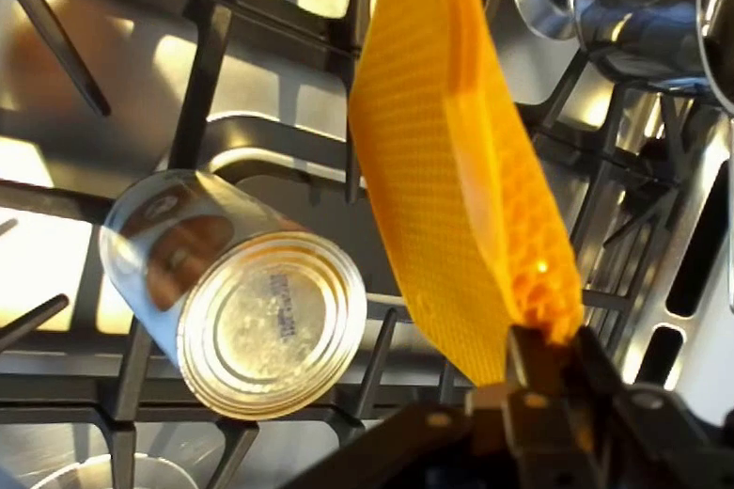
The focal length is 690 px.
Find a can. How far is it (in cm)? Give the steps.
Location: (240, 288)
Endpoints: (180, 372), (273, 210)
Size in the image = √((273 - 180)² + (372 - 210)²) = 187 px
Physical size ≈ 6.9 cm
Distance = focal length × physical size / size in the image = 690 × 6.9 / 187 = 25.5 cm
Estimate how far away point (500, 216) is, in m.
0.163
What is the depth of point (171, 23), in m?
0.331
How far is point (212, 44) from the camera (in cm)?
31.7
